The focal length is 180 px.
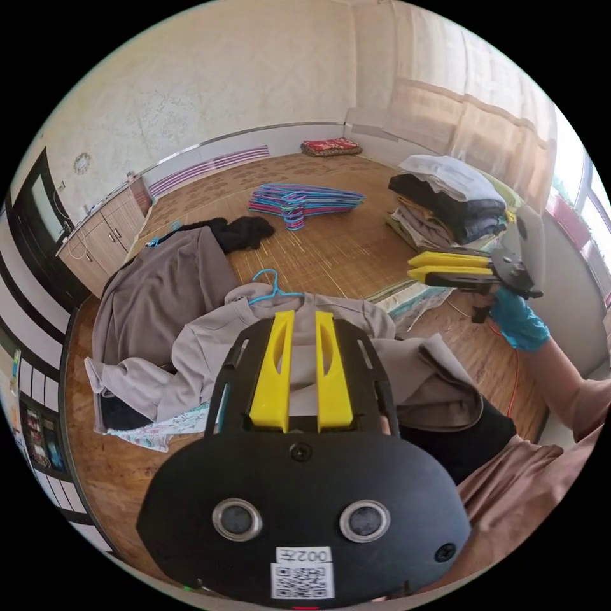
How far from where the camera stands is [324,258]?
52.4cm

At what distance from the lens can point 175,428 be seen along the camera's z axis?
0.39 meters

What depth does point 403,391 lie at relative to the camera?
270mm

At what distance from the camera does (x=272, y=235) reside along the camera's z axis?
1.967ft

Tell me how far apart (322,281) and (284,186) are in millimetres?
477

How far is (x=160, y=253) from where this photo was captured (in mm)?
542

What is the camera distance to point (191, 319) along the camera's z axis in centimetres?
38.7

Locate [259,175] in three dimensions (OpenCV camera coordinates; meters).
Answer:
(-0.368, -1.029, 1.118)

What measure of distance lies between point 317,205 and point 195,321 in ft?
1.91

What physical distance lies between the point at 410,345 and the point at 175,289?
0.62 metres

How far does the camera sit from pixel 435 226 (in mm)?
442

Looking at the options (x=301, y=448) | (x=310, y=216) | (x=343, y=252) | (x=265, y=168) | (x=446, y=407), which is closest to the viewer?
(x=301, y=448)

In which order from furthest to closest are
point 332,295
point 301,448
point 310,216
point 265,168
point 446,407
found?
point 265,168
point 310,216
point 332,295
point 446,407
point 301,448

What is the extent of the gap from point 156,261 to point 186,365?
1.664ft

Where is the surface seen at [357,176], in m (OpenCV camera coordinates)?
(0.341, -0.924, 1.017)

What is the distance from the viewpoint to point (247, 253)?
556 millimetres

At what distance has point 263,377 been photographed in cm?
7.6

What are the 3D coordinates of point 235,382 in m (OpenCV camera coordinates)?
(-0.033, 0.032, 0.073)

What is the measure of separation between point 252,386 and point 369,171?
5.206ft

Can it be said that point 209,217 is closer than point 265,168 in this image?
Yes

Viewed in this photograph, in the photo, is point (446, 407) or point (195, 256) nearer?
point (446, 407)

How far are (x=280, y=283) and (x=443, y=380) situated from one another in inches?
17.22

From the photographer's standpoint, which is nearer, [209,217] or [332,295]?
[332,295]
